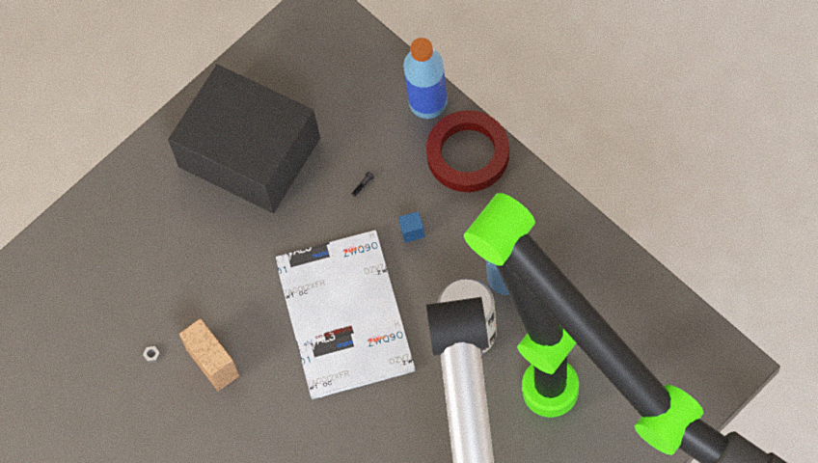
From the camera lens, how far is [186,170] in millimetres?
2979

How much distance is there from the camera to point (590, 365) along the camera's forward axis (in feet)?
9.294

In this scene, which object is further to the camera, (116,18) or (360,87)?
(116,18)

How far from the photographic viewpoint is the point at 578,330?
2451 millimetres

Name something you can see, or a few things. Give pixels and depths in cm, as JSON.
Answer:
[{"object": "bottle", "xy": [425, 79], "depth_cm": 288.8}]

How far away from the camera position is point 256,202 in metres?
2.943

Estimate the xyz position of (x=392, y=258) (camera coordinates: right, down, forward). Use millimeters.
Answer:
(-23, 36, 2912)

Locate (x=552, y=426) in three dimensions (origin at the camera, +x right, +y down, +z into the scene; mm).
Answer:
(188, 257, 2803)

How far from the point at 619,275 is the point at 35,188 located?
148.3cm

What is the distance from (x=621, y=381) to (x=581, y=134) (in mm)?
1525

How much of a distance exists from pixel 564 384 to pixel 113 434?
604 millimetres

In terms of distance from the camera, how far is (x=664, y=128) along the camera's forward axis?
3.949 meters

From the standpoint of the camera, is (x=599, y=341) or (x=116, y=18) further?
(x=116, y=18)

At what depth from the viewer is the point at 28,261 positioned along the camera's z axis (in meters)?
2.945

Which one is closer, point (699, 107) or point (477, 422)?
point (477, 422)

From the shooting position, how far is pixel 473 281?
277.2 centimetres

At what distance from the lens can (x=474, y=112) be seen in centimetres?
296.5

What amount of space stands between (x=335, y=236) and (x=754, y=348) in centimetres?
58.8
